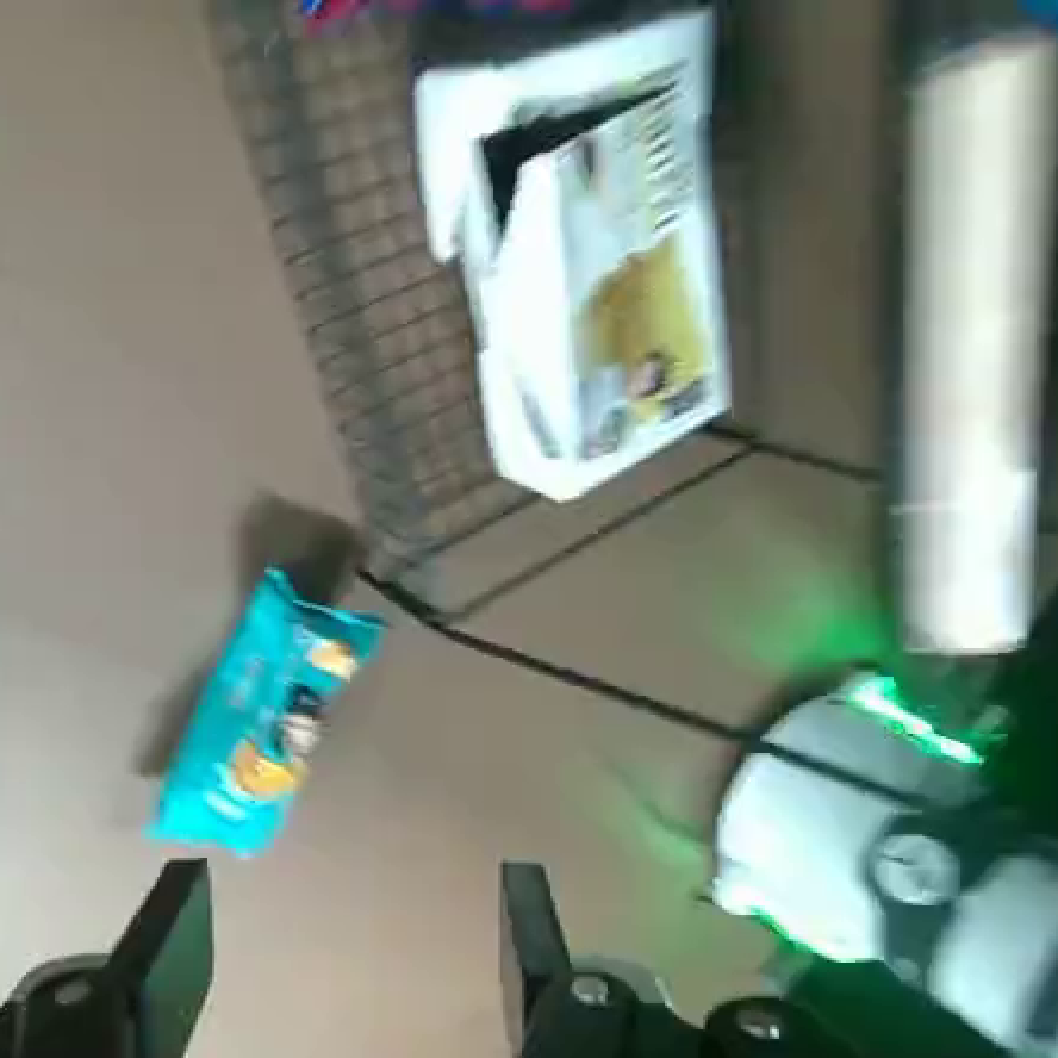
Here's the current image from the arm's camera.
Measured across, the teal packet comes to 5 centimeters.
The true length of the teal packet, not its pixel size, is 11 centimeters.
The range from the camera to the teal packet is 35 centimeters.
